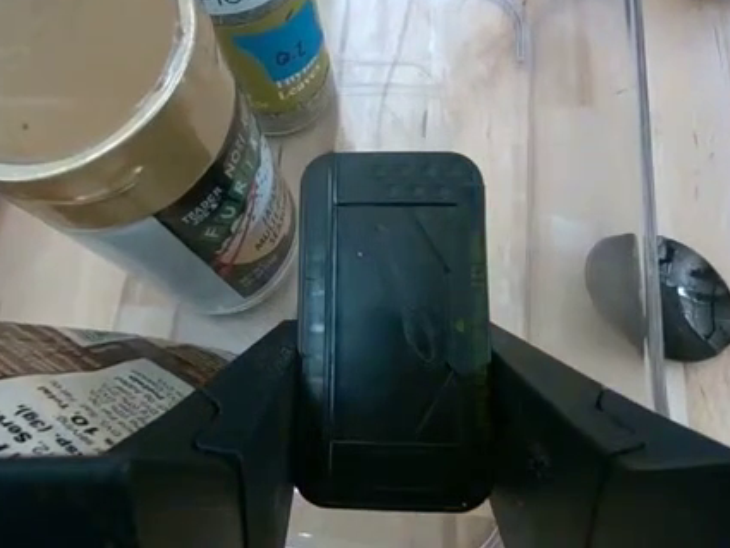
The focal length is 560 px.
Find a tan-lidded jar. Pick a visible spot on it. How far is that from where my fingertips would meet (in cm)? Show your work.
Where the fingertips would meet: pixel (388, 344), depth ≈ 11.0 cm
Tan-lidded jar: pixel (83, 110), depth ≈ 9.8 cm
Forward = object depth - fingertip depth = 9.8 - 11.0 = -1.2 cm
Right of the fingertips ≈ -5.5 cm
Down from the fingertips ≈ -4.3 cm
Distance = sqrt(forward^2 + right^2 + down^2) = sqrt((-1.2)^2 + (-5.5)^2 + (-4.3)^2) = 7.1 cm
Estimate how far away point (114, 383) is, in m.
0.122
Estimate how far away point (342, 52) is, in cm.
23.5
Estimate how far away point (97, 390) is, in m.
0.114
